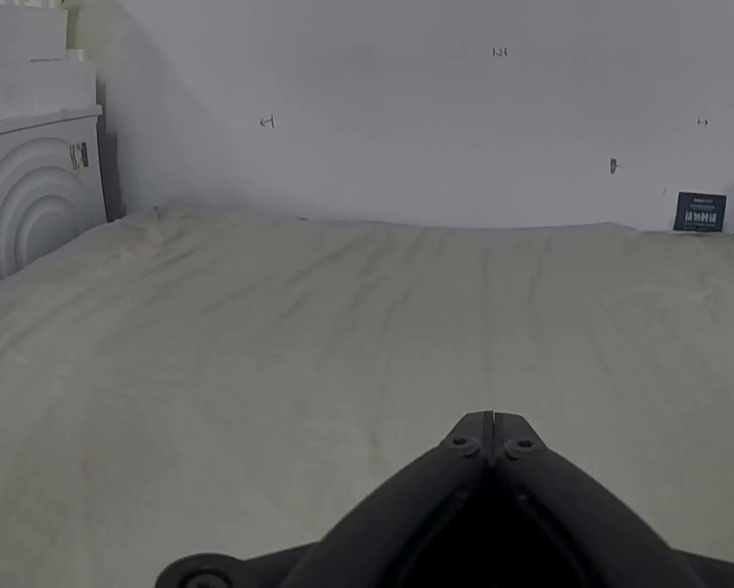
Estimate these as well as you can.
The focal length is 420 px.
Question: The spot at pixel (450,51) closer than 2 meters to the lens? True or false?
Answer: true

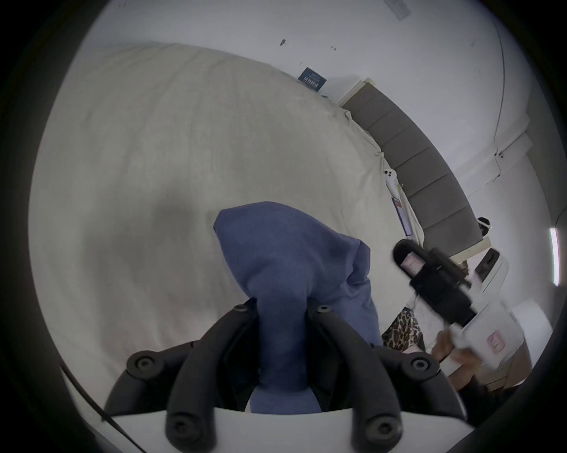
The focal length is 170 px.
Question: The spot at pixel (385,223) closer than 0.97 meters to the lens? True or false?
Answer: true

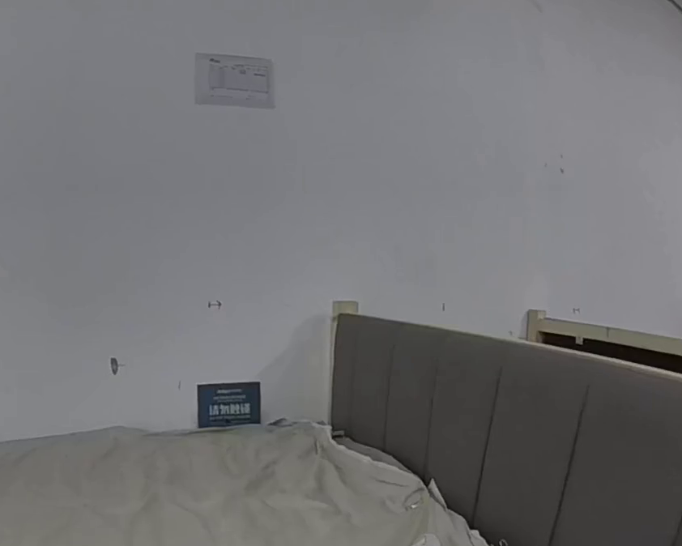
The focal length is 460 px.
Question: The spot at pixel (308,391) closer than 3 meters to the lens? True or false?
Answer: true

